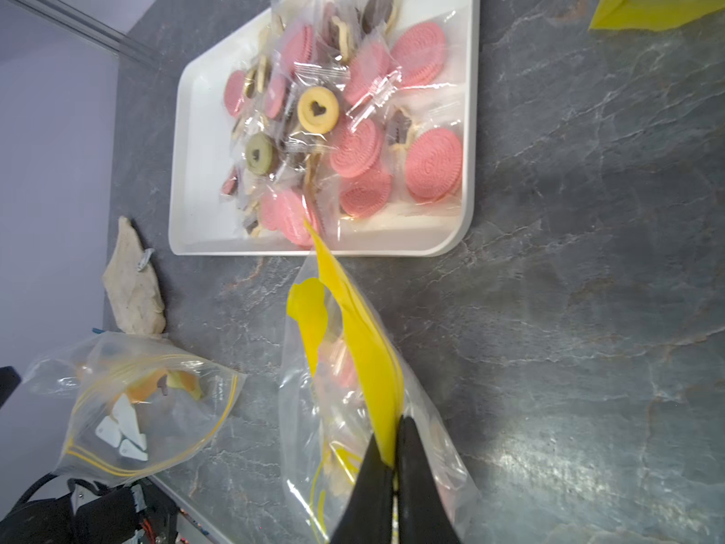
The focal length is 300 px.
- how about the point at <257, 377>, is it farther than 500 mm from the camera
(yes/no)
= no
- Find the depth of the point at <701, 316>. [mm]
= 127
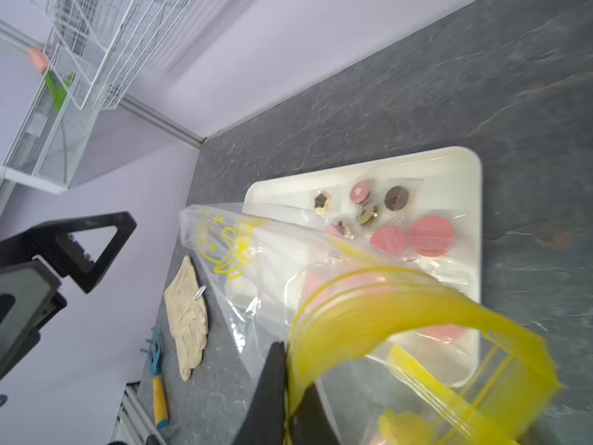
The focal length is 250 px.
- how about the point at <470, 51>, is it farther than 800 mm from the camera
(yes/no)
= no
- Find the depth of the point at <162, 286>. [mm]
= 741
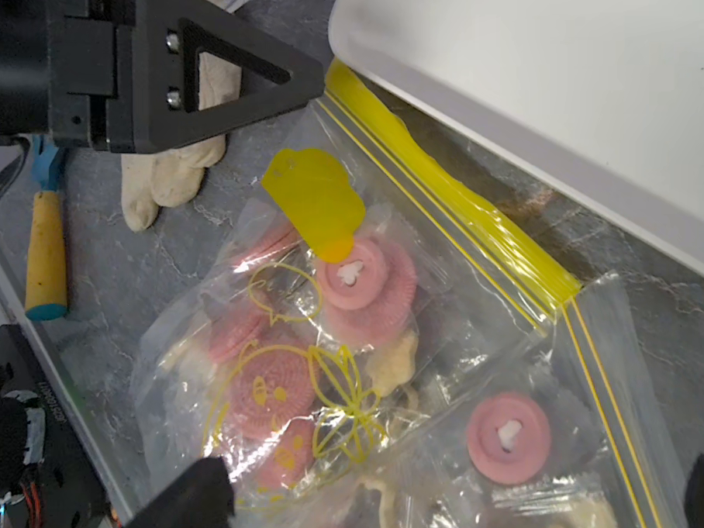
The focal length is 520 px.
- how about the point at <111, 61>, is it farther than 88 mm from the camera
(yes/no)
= yes
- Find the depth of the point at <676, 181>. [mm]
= 187
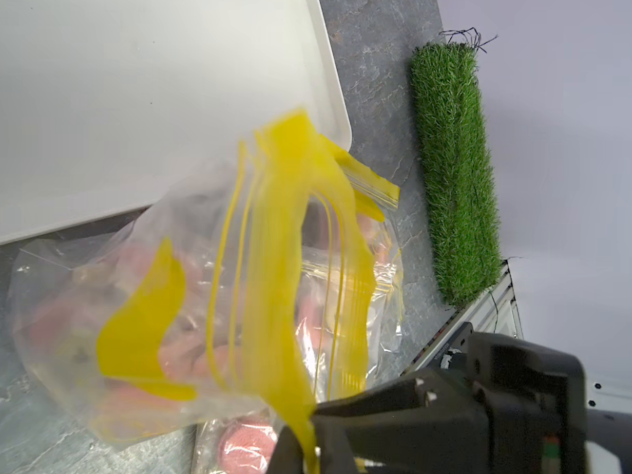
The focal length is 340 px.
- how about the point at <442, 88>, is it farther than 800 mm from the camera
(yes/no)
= no
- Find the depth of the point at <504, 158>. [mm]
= 675
